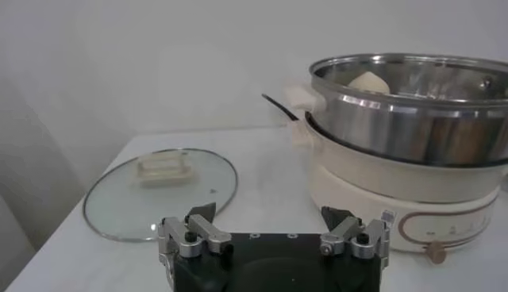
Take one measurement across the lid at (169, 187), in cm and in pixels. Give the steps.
Actual size ≈ 27.6 cm
Opposite edges: (87, 224), (229, 162)
Size in pixels = sqrt((229 - 87)^2 + (224 - 162)^2) = 155 px
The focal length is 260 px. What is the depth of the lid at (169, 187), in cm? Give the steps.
Depth = focal length * actual size / size in pixels = 260 * 27.6 / 155 = 46.3 cm
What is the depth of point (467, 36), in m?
0.637
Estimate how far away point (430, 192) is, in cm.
30.1
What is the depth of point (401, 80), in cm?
47.9
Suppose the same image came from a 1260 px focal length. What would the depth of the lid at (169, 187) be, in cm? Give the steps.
Depth = focal length * actual size / size in pixels = 1260 * 27.6 / 155 = 224.4 cm
